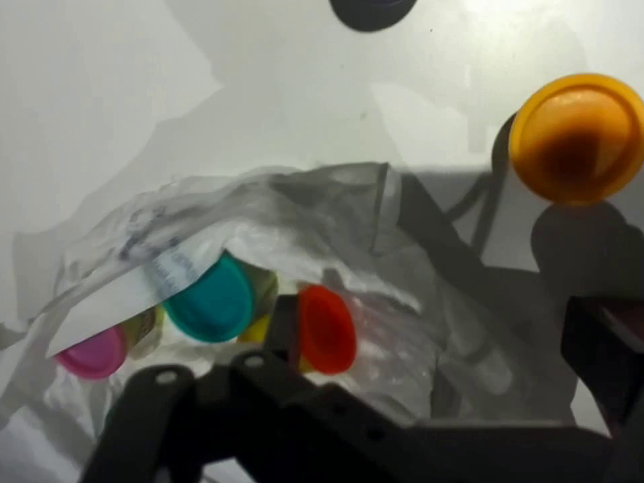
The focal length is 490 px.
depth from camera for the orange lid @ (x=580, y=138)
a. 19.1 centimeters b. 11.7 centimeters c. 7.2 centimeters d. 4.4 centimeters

a

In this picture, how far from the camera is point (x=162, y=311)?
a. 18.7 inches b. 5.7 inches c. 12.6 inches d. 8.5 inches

c

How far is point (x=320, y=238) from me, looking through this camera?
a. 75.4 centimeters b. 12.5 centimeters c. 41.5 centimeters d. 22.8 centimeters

d

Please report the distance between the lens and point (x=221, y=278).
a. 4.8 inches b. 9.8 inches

b

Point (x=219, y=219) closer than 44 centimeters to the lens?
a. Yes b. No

a

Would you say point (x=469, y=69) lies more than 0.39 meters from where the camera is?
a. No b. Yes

a

